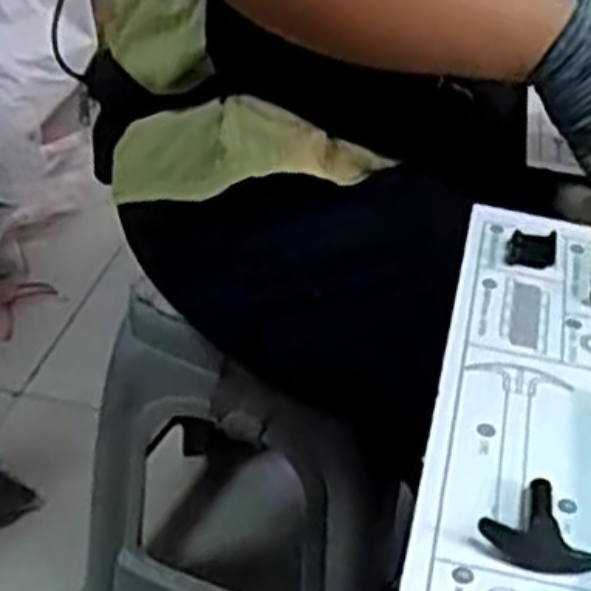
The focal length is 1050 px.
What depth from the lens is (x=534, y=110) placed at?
84.2 centimetres

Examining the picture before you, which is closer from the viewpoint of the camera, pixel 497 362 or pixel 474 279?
pixel 497 362

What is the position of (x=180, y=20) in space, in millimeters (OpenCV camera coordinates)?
(-89, -215, 844)

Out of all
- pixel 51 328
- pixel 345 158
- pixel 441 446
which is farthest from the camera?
pixel 51 328

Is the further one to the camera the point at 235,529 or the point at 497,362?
the point at 235,529

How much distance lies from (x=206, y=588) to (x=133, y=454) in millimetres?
168

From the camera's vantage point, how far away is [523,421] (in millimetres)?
552

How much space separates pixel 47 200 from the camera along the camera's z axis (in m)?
1.960

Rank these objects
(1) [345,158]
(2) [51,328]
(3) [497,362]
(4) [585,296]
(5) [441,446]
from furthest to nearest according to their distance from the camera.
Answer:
(2) [51,328]
(1) [345,158]
(4) [585,296]
(3) [497,362]
(5) [441,446]

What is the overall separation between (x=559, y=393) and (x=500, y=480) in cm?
8.2

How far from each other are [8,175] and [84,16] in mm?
391

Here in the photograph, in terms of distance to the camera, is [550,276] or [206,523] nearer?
[550,276]

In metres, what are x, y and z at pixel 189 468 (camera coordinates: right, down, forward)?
(-0.154, 0.253, 1.554)

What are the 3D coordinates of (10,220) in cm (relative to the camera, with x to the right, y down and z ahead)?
(-51.0, -13.4, 195.1)

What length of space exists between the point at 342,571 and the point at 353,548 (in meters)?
0.040

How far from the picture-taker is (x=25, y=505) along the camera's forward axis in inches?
56.11

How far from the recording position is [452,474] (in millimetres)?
513

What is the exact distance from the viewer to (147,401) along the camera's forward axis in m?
1.066

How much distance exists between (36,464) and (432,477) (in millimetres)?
1250

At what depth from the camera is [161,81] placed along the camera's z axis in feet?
2.836

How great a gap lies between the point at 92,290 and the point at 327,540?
3.350ft

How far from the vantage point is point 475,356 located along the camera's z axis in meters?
0.589

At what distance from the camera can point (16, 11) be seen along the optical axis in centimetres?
200.2
